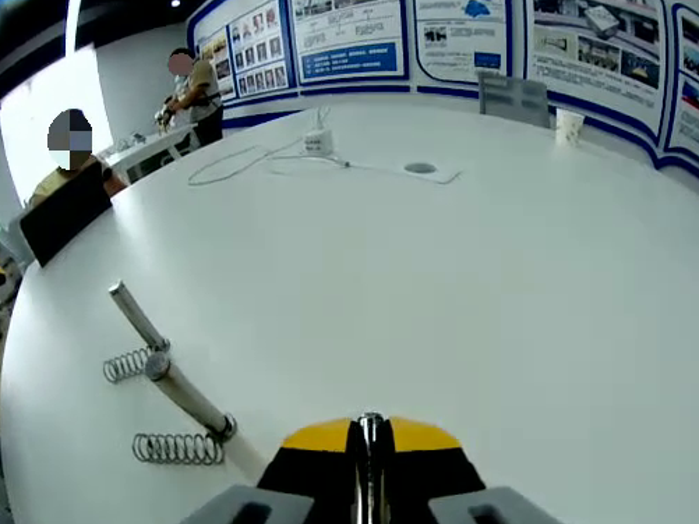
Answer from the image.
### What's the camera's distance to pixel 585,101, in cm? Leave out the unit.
115.1

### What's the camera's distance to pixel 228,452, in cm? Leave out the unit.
11.0

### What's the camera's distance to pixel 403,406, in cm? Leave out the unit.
12.3

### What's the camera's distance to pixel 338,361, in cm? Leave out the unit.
14.8

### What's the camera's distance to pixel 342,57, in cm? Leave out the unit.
208.6

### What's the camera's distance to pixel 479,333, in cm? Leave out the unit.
15.0

